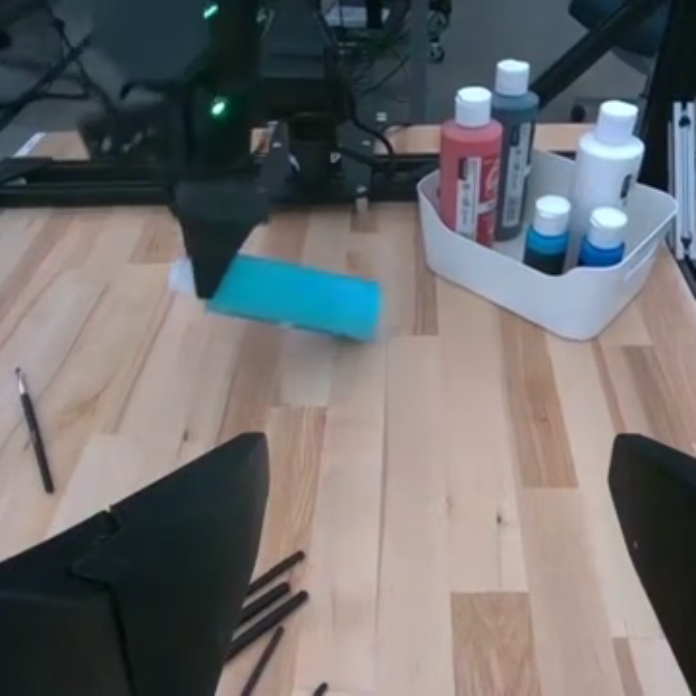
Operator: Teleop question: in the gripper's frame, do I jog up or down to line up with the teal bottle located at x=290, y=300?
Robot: down
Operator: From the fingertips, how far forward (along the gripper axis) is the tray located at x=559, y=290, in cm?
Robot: 38.7
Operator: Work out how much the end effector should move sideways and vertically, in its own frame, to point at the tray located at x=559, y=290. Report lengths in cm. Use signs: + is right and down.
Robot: 11.7, 6.6
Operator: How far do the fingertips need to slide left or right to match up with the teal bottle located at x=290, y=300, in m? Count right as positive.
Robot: -0.089
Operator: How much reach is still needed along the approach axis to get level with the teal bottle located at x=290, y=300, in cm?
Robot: 35.3
